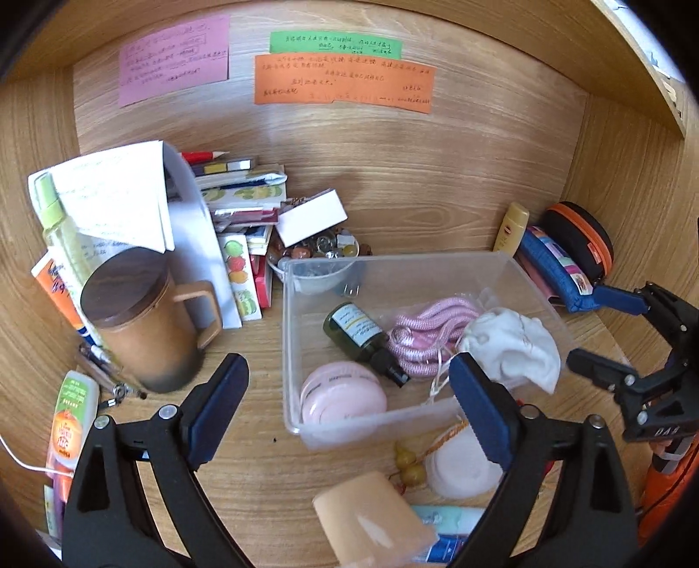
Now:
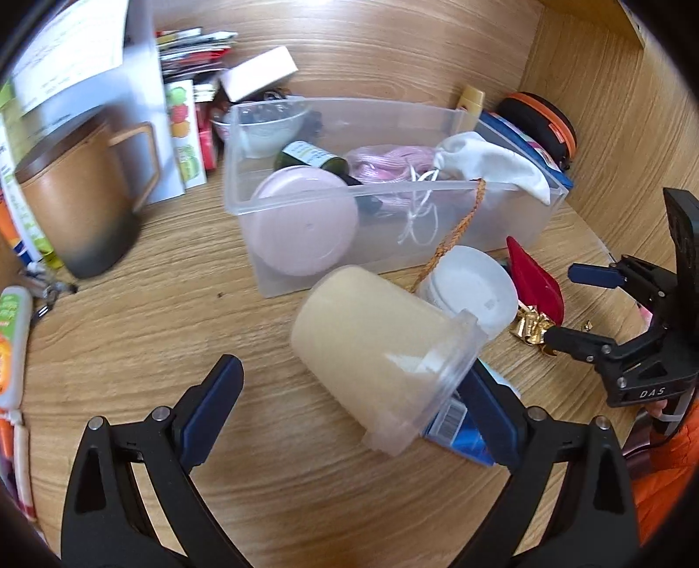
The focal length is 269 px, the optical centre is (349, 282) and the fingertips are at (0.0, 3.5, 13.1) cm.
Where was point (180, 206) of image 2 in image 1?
[239, 342]
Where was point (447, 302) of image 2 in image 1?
[441, 476]
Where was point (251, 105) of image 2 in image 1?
[303, 261]
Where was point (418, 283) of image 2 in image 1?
[425, 456]
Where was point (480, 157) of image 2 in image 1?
[500, 352]
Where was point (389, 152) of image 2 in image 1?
[426, 311]
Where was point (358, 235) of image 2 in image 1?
[385, 416]
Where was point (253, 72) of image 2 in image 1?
[305, 217]
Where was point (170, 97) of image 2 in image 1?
[226, 248]
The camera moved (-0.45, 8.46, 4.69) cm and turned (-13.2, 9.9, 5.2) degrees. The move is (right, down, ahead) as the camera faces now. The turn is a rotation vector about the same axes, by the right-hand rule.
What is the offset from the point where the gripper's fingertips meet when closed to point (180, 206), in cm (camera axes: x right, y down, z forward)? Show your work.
In image 1: (239, 342)
Lens distortion: too large to triangulate
Depth ≈ 20.1 cm
Right of the camera ≈ -15.3 cm
Down from the camera ≈ -6.8 cm
Offset = (right, down, depth) − fingertips = (-15.3, -6.8, 20.1) − (0.0, 3.5, 13.1) = (-15.3, -10.3, 7.0) cm
Would closing now pinch that exact spot? no
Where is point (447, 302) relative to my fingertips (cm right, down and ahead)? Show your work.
In image 1: (441, 476)
Lens distortion: too large to triangulate
Depth ≈ 14.2 cm
Right of the camera ≈ 5.4 cm
Down from the camera ≈ 1.1 cm
Offset = (right, down, depth) − fingertips = (5.4, 1.1, 14.2) − (0.0, 3.5, 13.1) = (5.4, -2.4, 1.1) cm
Would closing now pinch that exact spot? no
